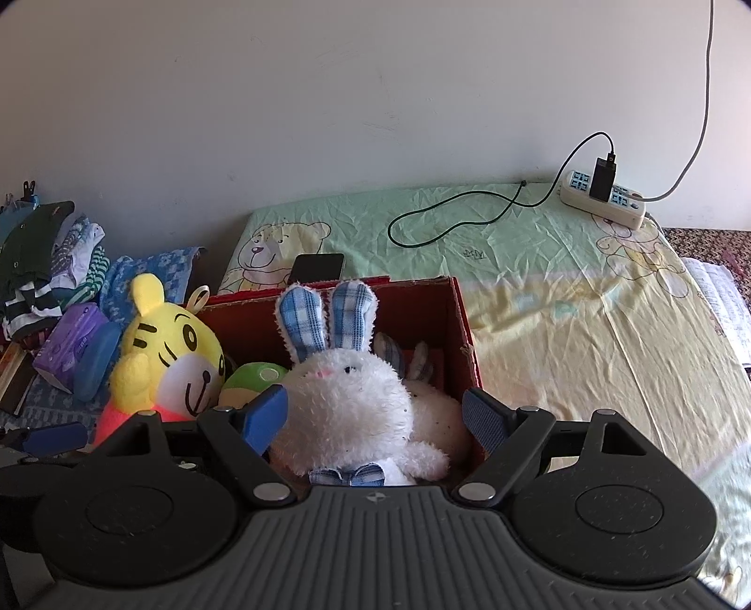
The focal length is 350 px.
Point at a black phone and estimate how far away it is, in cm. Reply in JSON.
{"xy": [317, 268], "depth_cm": 48.1}
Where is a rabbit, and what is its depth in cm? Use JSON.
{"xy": [348, 404], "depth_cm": 16.1}
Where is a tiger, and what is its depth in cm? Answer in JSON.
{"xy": [169, 357], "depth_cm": 21.6}
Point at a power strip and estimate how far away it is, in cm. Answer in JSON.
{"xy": [603, 200], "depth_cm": 49.3}
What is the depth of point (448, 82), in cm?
47.6
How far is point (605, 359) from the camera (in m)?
0.34
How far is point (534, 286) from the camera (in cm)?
43.1
